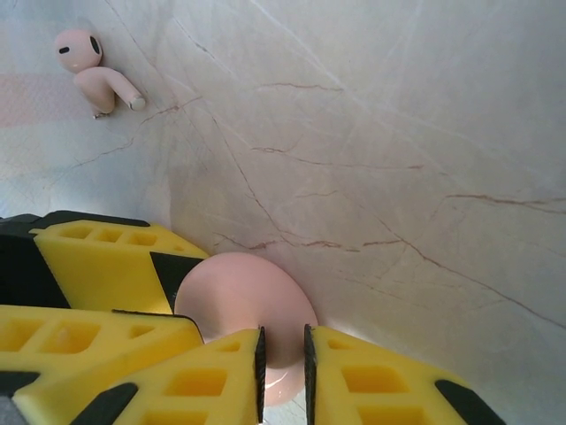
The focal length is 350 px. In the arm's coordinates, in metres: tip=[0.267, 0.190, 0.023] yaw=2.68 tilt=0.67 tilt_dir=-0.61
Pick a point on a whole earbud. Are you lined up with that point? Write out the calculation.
Whole earbud: pixel (89, 65)
Going straight down, the gripper lands at: (292, 337)
Error right in the image ≈ -0.098 m
Error up in the image ≈ 0.073 m
Image right, in the arm's axes = (cos(yaw), sin(yaw)) = (cos(2.68), sin(2.68)) = (-0.895, 0.445)
Image up, in the arm's axes = (-sin(yaw), cos(yaw)) = (-0.445, -0.895)
Move = error right * image right + error up * image up = -0.098 * (-0.895, 0.445) + 0.073 * (-0.445, -0.895) = (0.055, -0.109) m
New position = tip + move = (0.267, 0.190) + (0.055, -0.109) = (0.322, 0.081) m
Length of the move = sqrt(0.055^2 + (-0.109)^2) = 0.122 m
Lined up (within 0.02 m)? 0.122 >= 0.02, so no
